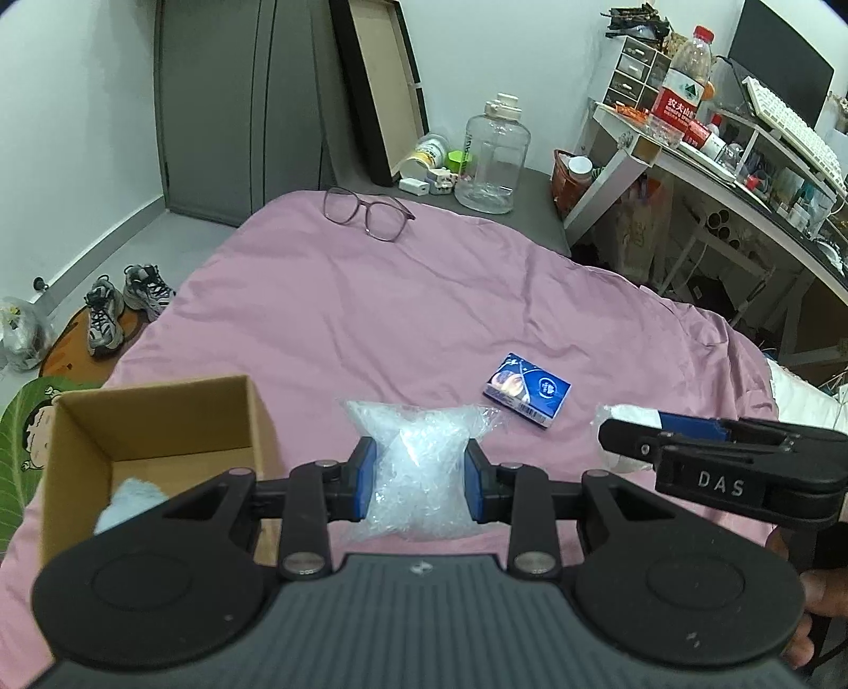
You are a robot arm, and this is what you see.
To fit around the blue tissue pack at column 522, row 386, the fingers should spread 7.0 cm.
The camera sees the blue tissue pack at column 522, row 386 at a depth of 36.5 cm.
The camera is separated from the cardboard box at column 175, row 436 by 24.9 cm.
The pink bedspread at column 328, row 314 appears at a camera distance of 40.1 cm.
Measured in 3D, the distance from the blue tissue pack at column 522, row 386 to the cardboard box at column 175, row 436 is 30.5 cm.
